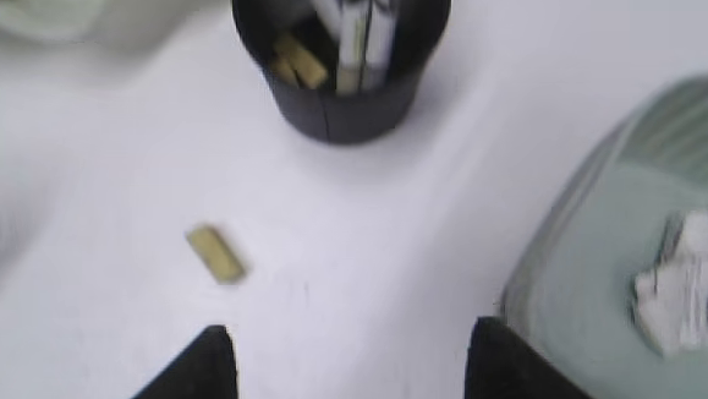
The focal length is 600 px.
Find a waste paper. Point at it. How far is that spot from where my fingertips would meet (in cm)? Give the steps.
Where the fingertips would meet: at (352, 368), depth ≈ 12.1 cm
Waste paper: at (685, 288), depth ≈ 29.6 cm
Forward = object depth - fingertip depth = 29.6 - 12.1 = 17.5 cm
Right of the fingertips ≈ 16.1 cm
Down from the fingertips ≈ -0.3 cm
Total distance = √(forward² + right² + down²) = √(17.5² + 16.1² + (-0.3)²) = 23.8 cm
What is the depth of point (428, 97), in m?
0.318
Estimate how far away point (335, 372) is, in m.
0.313
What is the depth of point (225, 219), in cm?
31.3
